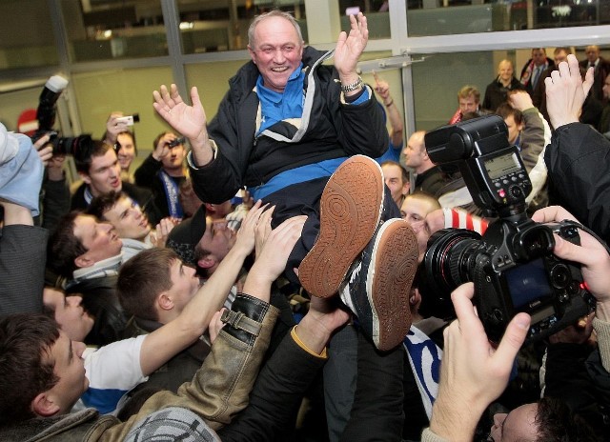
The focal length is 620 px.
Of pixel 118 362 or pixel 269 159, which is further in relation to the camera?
pixel 269 159

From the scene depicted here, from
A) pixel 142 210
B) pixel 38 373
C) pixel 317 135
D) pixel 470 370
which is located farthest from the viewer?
pixel 142 210

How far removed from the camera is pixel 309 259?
5.11 feet

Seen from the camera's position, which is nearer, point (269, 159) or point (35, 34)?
point (269, 159)

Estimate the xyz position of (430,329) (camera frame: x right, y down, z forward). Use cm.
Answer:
(41, 35, 201)

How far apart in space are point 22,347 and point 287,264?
2.60ft

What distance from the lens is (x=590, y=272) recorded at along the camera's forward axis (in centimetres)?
129

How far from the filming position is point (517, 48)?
3.83 m

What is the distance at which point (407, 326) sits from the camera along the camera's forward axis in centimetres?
153

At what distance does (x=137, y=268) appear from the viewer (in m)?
2.17

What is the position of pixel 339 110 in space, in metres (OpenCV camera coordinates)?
(0.12, -0.39, 2.22)

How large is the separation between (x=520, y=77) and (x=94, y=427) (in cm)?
366

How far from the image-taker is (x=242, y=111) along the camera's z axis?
2232 millimetres

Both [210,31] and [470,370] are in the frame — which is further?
[210,31]

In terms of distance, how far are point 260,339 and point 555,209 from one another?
2.61 feet

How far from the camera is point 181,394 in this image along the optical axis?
4.96ft

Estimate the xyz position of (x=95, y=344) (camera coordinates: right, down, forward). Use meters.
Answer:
(-0.83, 0.49, 2.45)

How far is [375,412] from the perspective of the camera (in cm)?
143

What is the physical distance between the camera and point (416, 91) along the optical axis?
429 cm

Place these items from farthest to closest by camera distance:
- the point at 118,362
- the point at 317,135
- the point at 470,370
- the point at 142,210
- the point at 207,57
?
1. the point at 207,57
2. the point at 142,210
3. the point at 317,135
4. the point at 118,362
5. the point at 470,370

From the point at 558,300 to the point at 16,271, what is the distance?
1339 millimetres

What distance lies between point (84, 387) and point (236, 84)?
123 cm

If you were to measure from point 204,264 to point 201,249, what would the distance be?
7cm
